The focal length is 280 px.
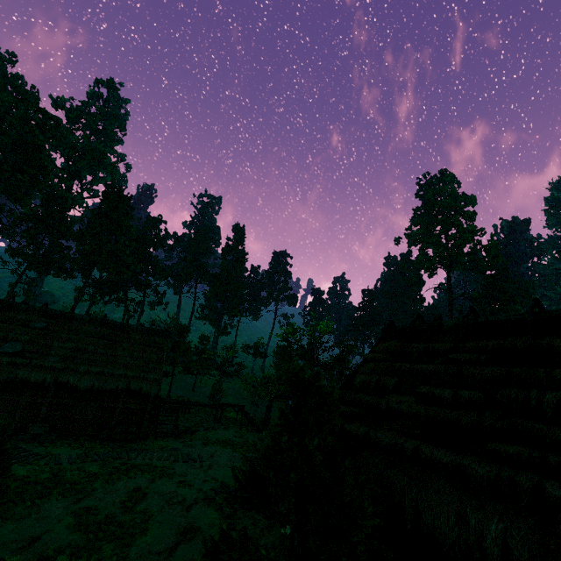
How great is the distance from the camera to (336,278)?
7888 cm

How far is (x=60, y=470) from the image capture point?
12.7 m

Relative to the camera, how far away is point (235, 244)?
64.3 m

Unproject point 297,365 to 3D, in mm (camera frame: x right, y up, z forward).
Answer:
(385, -1905, 6316)

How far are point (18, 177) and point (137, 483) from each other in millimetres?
44304

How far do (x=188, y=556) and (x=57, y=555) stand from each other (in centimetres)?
380

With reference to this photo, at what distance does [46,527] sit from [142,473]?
14.9 ft

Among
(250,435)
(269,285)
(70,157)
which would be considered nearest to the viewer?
(250,435)

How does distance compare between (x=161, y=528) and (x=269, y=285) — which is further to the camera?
(x=269, y=285)

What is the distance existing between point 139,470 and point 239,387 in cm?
3674

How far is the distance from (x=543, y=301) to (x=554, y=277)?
896 cm

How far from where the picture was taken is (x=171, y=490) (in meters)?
12.4

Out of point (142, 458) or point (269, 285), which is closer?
point (142, 458)

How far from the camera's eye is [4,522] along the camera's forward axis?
9.33 metres

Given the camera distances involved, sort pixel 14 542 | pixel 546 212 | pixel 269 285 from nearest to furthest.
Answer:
pixel 14 542 < pixel 269 285 < pixel 546 212

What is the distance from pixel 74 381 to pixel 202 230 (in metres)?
49.6

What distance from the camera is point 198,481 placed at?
45.2 ft

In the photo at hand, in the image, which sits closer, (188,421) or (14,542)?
(14,542)

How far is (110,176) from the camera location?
58031 mm

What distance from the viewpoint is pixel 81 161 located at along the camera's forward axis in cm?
5272

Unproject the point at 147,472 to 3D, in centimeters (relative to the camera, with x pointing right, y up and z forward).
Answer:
(-654, -947, 1380)

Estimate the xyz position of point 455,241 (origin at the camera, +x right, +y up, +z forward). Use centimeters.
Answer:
(3493, 779, 5603)

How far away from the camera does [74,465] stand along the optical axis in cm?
1347
